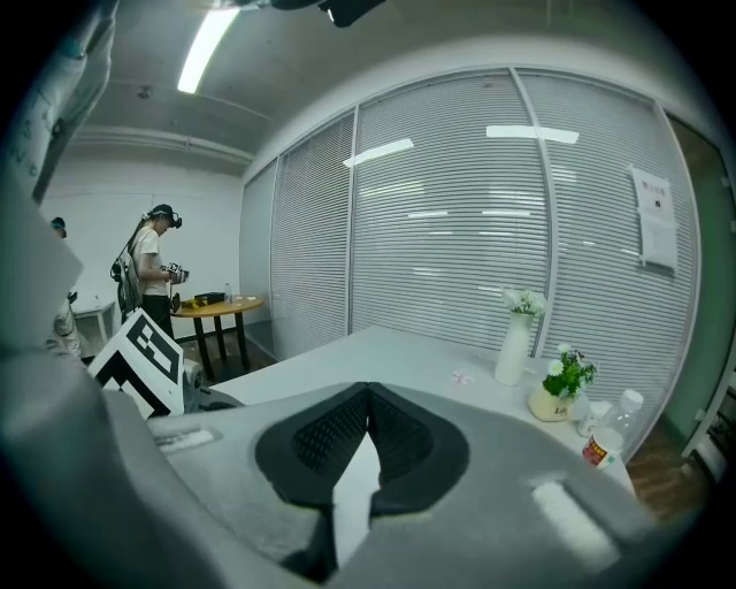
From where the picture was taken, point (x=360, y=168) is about 105 centimeters away.
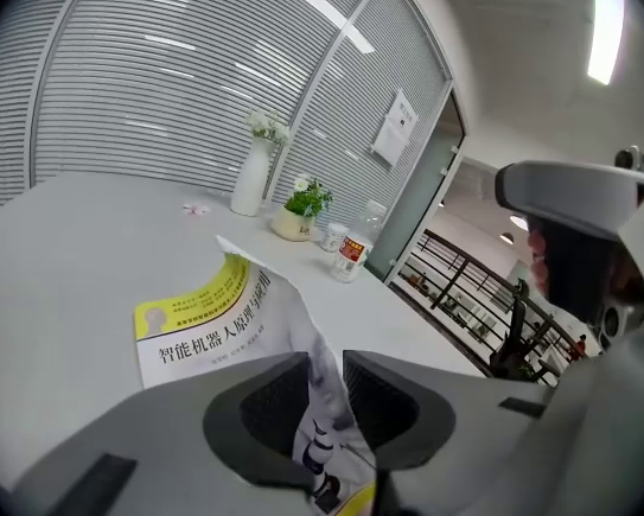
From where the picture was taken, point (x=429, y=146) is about 202 centimeters away.
